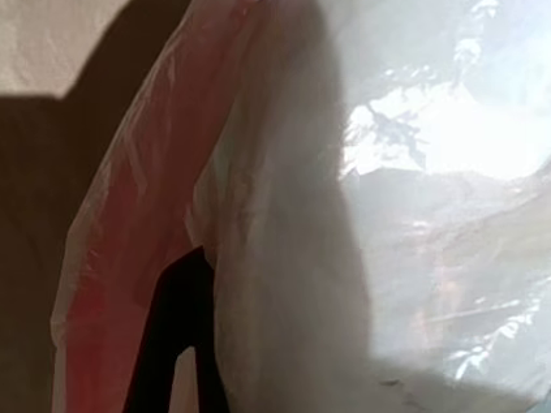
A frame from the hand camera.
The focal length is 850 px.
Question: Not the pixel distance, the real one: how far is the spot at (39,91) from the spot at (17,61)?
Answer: about 0.016 m

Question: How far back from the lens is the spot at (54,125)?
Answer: about 0.357 m

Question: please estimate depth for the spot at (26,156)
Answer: about 0.353 m

